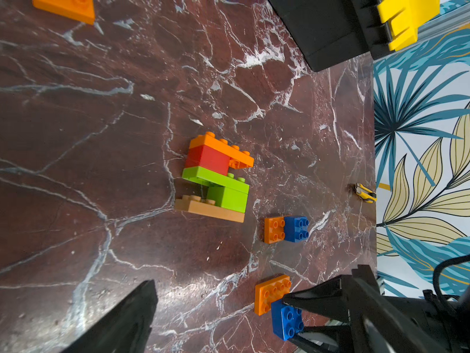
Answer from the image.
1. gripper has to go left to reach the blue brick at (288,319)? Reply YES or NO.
NO
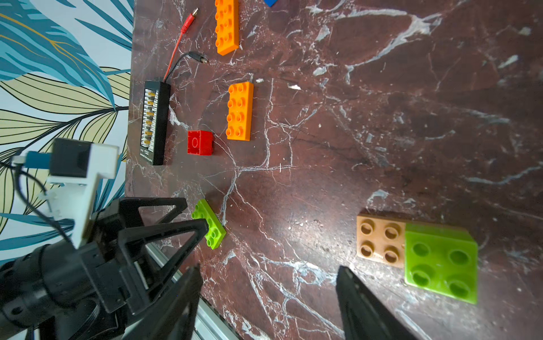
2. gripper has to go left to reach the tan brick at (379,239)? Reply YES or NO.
NO
